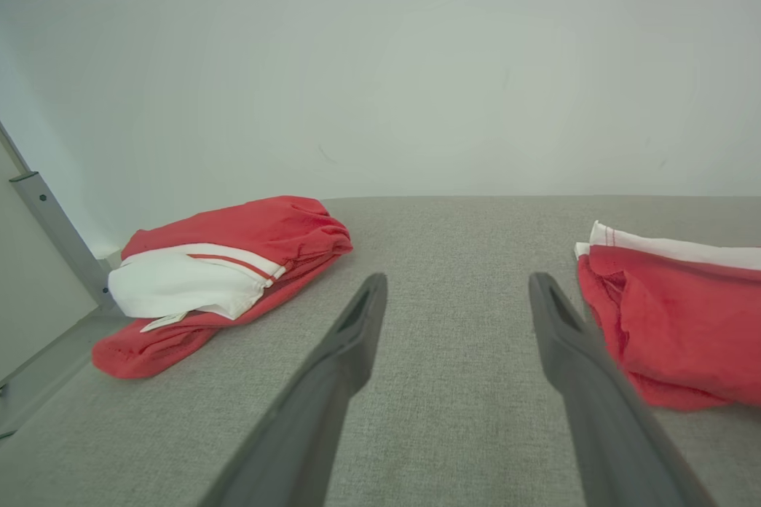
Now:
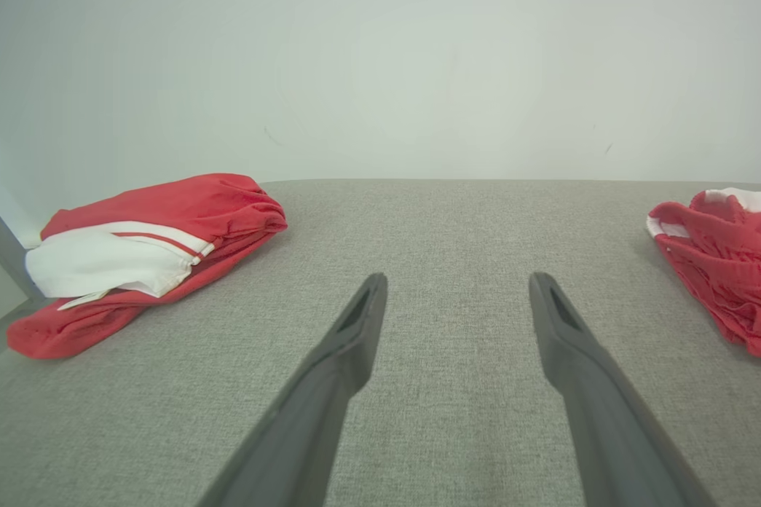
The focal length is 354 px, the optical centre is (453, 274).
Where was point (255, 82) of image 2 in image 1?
[312, 102]
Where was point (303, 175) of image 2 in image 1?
[354, 191]
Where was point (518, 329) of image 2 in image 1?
hidden
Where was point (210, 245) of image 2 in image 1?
[282, 268]
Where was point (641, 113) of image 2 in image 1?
[702, 123]
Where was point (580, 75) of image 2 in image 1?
[637, 86]
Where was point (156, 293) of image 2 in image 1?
[232, 316]
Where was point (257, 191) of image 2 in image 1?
[324, 214]
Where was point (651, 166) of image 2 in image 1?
[713, 178]
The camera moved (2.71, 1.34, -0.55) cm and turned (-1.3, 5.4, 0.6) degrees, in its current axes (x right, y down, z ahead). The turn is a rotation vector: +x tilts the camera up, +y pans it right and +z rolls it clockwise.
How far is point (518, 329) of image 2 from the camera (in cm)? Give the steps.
Same point in image 1: hidden, so can't triangulate
Depth by eye ≈ 23.5 cm
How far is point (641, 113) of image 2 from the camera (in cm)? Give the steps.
Same point in image 1: (702, 123)
Lens distortion: too large to triangulate
Depth by eye ≈ 58.3 cm
